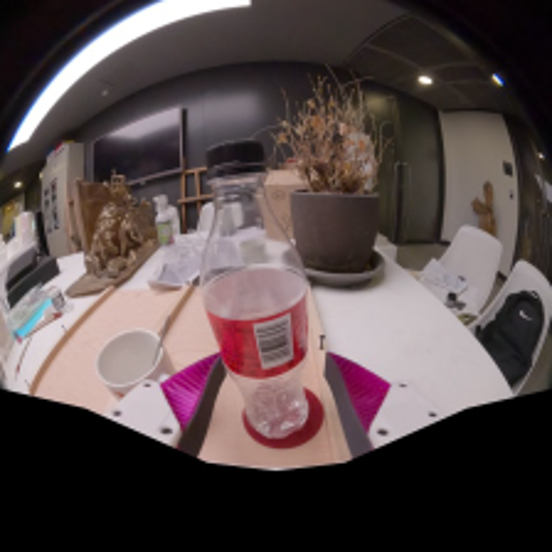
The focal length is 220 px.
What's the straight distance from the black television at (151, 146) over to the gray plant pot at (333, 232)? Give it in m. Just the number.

2.596

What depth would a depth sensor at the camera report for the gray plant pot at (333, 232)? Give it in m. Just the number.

0.432

